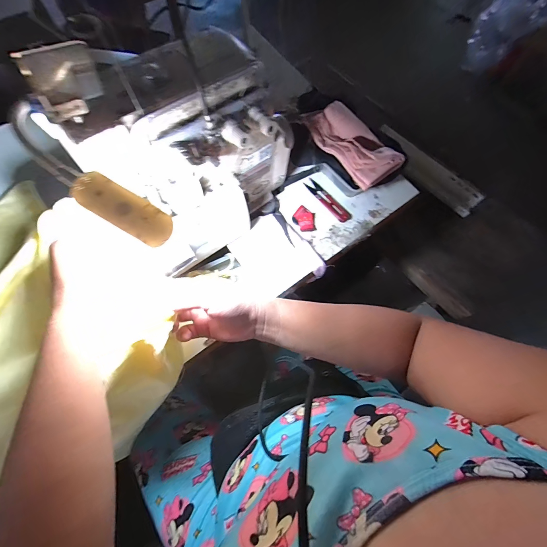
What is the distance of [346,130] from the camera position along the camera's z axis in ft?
1.630

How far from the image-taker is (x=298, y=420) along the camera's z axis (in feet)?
1.163

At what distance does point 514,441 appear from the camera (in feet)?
0.547

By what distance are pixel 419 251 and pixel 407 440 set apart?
2.043 feet

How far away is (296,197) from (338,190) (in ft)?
0.256

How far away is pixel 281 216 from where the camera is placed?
1.587 feet

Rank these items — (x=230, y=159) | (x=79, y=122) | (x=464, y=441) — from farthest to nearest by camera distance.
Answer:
(x=230, y=159), (x=79, y=122), (x=464, y=441)

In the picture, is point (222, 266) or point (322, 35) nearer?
point (222, 266)

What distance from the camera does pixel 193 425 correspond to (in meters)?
0.503

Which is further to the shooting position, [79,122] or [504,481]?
[79,122]

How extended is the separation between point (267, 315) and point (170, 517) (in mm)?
359

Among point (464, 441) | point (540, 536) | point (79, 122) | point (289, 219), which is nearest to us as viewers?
point (540, 536)

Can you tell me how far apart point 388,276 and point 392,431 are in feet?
3.109

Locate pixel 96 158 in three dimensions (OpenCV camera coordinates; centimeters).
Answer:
(-16.6, -10.8, 26.4)

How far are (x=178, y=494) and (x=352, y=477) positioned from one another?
13.80 inches

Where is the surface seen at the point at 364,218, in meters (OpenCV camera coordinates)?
(0.159, -0.096, 0.492)

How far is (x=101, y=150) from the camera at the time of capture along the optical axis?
0.259 meters

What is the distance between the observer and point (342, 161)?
47.0 cm

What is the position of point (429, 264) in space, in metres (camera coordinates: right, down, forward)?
(0.398, -0.022, 0.720)

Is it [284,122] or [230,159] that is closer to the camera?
[230,159]

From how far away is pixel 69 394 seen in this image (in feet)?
0.783

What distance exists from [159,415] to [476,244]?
0.847 metres

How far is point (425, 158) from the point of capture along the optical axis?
80.0 centimetres
